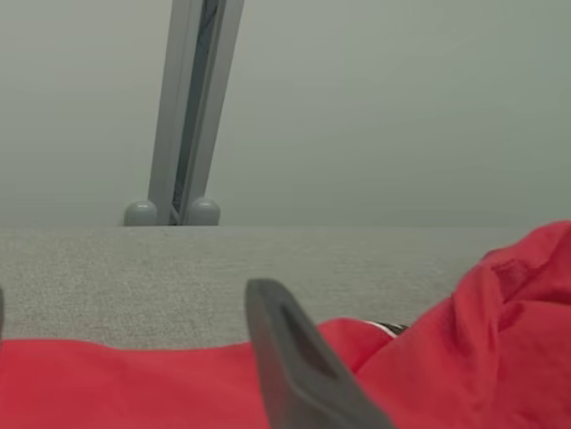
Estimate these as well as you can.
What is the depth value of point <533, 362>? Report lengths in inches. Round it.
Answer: Its depth is about 10 in.
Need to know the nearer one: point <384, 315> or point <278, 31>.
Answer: Should be point <384, 315>.
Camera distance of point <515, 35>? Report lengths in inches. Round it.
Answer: Looks like 30 in.
